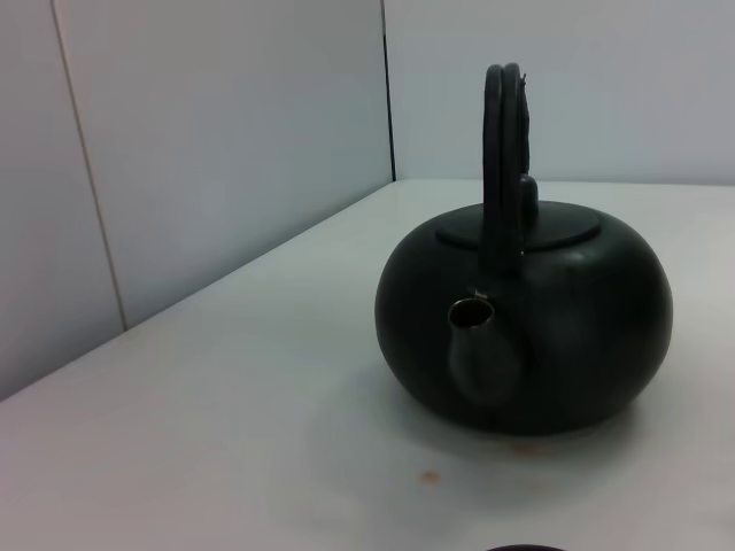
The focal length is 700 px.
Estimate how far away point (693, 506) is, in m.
0.266
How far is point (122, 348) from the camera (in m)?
0.449
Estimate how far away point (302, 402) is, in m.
0.364
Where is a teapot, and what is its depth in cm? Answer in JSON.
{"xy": [540, 327], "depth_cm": 27.8}
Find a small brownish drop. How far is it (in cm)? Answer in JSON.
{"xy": [427, 475], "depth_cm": 29.8}
